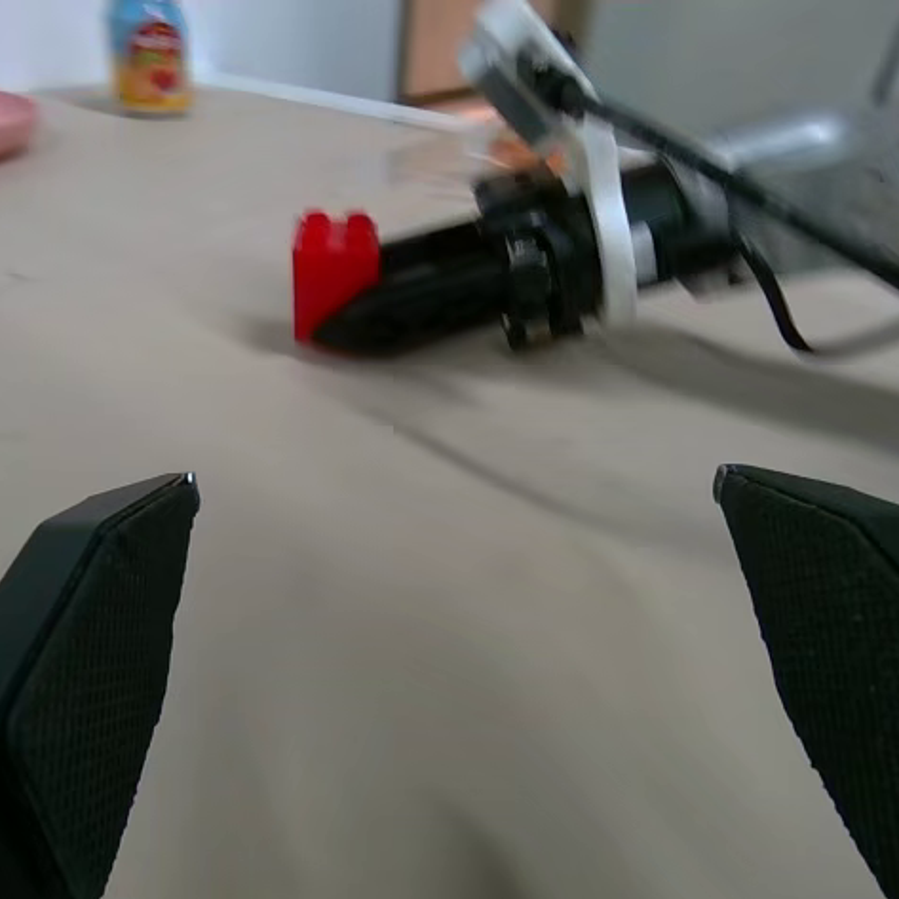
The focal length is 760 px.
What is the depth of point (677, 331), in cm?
33.2
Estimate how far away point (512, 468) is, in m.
0.234
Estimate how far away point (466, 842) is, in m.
0.132
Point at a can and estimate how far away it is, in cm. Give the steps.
Position in the image: (151, 54)
Endpoints: (113, 59), (187, 54)
Span in pixels = sqrt((187 - 113)**2 + (59 - 54)**2) = 74 px
Physical span ~ 6.0 cm
Distance from the camera = focal length * physical span / span in pixels = 760 * 6.0 / 74 = 61.6 cm
